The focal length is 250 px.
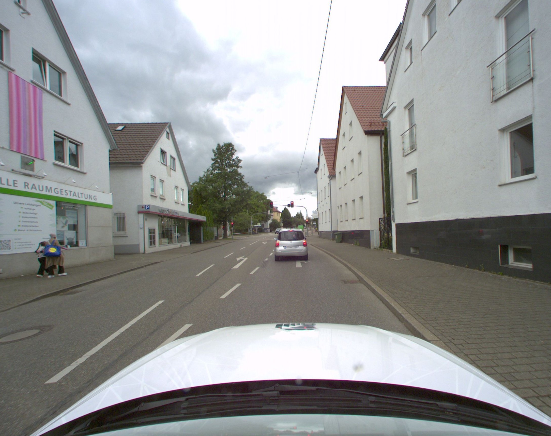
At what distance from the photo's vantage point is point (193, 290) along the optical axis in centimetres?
662

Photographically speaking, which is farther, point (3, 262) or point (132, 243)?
point (132, 243)

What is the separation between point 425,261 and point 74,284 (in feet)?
39.9

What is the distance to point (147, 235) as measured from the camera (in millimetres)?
19279

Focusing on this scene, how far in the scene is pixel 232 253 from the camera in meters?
17.4

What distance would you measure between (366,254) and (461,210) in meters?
5.48

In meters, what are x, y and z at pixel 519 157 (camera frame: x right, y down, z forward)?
(6.48, -1.59, 6.17)

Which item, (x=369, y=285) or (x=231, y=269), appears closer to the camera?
(x=369, y=285)

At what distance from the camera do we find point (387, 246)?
1305cm

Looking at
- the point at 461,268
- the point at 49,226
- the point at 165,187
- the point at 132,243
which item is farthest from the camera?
the point at 165,187

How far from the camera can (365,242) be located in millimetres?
15982

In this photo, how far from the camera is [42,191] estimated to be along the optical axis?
36.5 ft

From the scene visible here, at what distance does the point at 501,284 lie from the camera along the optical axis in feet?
16.9

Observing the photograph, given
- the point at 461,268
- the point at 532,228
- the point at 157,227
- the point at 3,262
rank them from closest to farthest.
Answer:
1. the point at 532,228
2. the point at 461,268
3. the point at 3,262
4. the point at 157,227

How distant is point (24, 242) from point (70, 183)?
355cm

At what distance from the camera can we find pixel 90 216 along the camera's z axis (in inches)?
542

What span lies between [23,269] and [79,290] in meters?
4.48

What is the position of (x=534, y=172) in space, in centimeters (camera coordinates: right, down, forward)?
(584, -101, 521)

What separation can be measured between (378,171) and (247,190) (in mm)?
33554

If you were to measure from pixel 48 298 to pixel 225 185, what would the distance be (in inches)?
1536

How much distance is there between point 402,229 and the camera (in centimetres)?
1111

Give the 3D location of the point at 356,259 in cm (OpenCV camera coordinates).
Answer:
(369, 183, 1077)

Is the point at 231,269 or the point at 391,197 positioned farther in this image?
the point at 391,197
